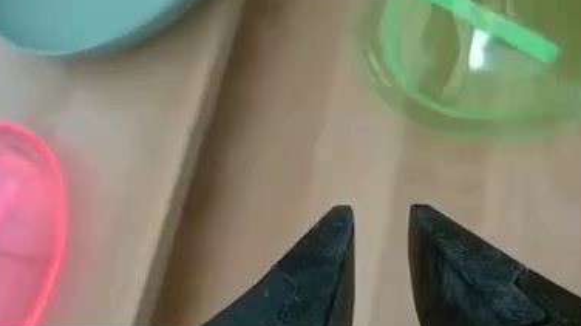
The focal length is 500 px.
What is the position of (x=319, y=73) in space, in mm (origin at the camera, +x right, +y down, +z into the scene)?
(17, -53, 295)

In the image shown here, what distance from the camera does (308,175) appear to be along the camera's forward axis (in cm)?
27.8

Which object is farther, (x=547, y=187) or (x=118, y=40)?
(x=118, y=40)

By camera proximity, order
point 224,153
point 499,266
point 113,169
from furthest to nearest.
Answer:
point 224,153
point 113,169
point 499,266

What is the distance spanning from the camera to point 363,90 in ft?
0.92

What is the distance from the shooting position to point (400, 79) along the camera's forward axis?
0.897ft

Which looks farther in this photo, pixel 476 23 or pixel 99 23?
pixel 99 23

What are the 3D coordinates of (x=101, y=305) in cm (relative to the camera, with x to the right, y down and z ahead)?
(-9.0, 6.8, 25.0)

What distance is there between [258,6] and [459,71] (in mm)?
142

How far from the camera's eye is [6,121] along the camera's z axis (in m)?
0.31

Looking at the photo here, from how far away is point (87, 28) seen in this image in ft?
0.97

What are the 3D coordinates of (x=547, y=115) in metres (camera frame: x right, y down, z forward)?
(0.127, -0.024, 0.236)

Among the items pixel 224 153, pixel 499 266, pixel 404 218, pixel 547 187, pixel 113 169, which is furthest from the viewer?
pixel 224 153

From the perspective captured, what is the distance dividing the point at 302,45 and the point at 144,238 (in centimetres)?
14.5

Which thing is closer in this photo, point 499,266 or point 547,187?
point 499,266

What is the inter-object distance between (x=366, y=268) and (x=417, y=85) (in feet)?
0.33

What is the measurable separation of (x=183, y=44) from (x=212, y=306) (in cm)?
14.4

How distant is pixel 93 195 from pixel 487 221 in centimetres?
20.1

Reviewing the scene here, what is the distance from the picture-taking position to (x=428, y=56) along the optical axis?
0.27 metres

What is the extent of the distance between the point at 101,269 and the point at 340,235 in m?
0.20

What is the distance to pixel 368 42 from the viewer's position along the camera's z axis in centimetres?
28.9

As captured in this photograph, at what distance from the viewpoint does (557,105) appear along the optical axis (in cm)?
23.5

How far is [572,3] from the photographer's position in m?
0.25
